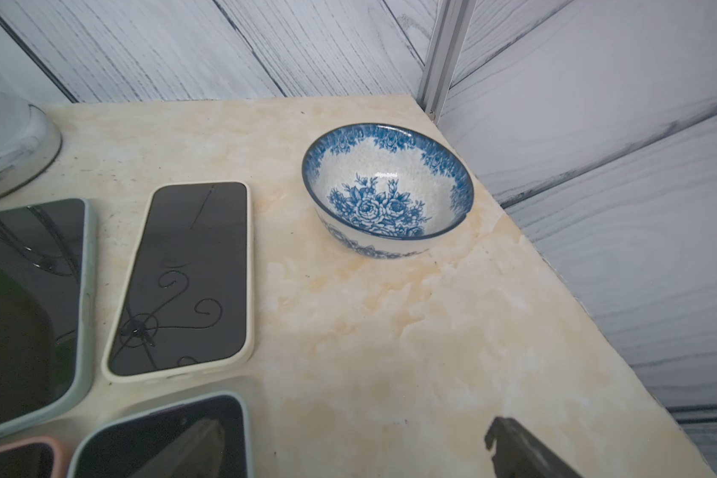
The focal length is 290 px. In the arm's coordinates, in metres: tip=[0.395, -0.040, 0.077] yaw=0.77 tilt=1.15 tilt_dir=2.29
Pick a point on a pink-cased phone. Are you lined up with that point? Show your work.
Pink-cased phone: at (62, 452)
Spot straight below the gripper: (345, 450)
Offset right in the picture: about -0.127 m
Offset up in the picture: about -0.004 m
Picture right, in the arm's axes = (cos(yaw), sin(yaw)) = (cos(0.77), sin(0.77)) = (0.718, 0.696)
Picture up, in the arm's axes = (-sin(yaw), cos(yaw)) = (-0.696, 0.718)
Move = offset right * picture right + offset up * picture up = -0.127 * (0.718, 0.696) + (-0.004) * (-0.696, 0.718) = (-0.088, -0.091) m
New position = tip + move = (0.395, -0.040) + (-0.088, -0.091) = (0.307, -0.131) m
Distance to move = sqrt((-0.088)^2 + (-0.091)^2) = 0.127 m
Lined up (within 0.02 m)? 0.127 >= 0.02, so no
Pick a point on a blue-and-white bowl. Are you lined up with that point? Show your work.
Blue-and-white bowl: at (388, 184)
Spot straight below the gripper: (345, 450)
Offset right in the picture: about 0.028 m
Offset up in the picture: about 0.172 m
Picture right, in the arm's axes = (cos(yaw), sin(yaw)) = (cos(0.77), sin(0.77)) = (0.718, 0.696)
Picture up, in the arm's axes = (-sin(yaw), cos(yaw)) = (-0.696, 0.718)
Move = offset right * picture right + offset up * picture up = 0.028 * (0.718, 0.696) + 0.172 * (-0.696, 0.718) = (-0.100, 0.143) m
New position = tip + move = (0.395, -0.040) + (-0.100, 0.143) = (0.295, 0.103) m
Distance to move = sqrt((-0.100)^2 + 0.143^2) = 0.174 m
Lined up (within 0.02 m)? 0.174 >= 0.02, so no
